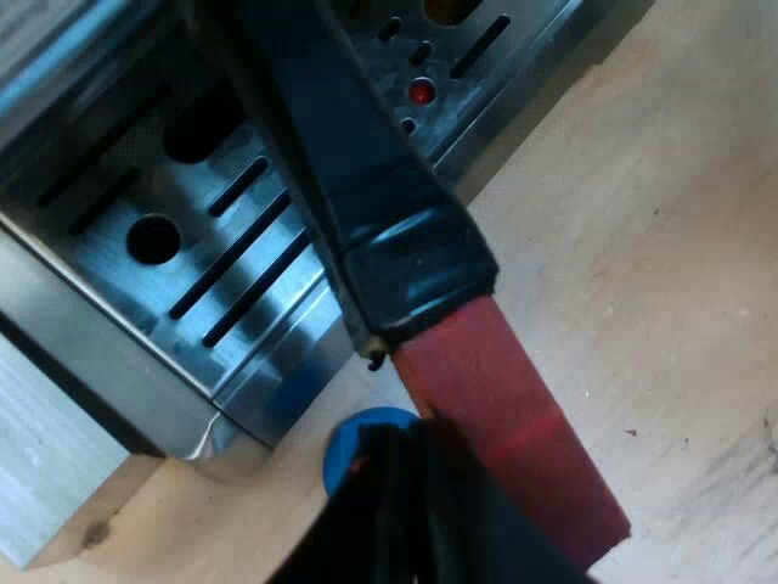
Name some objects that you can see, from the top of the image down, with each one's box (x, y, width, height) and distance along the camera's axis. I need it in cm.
wooden board: [0, 0, 778, 584]; 34.2 cm
silver espresso machine: [0, 0, 650, 567]; 25.7 cm
red wooden block: [393, 297, 237, 272]; 11.7 cm

